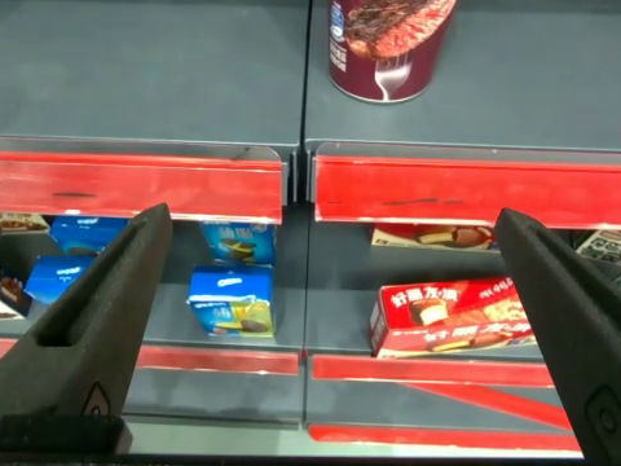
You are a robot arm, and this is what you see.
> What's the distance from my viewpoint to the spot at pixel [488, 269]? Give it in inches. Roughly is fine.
The camera is 23 in from the spot at pixel [488, 269].
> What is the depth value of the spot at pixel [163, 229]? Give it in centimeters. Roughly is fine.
12 cm, roughly.
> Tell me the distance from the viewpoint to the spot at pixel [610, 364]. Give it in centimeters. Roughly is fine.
The spot at pixel [610, 364] sits about 8 cm away.
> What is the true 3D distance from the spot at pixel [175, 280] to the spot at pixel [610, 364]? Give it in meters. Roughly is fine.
That's roughly 0.56 m.
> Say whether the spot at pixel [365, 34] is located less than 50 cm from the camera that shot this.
yes
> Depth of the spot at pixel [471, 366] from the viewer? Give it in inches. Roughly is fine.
Looks like 21 in.
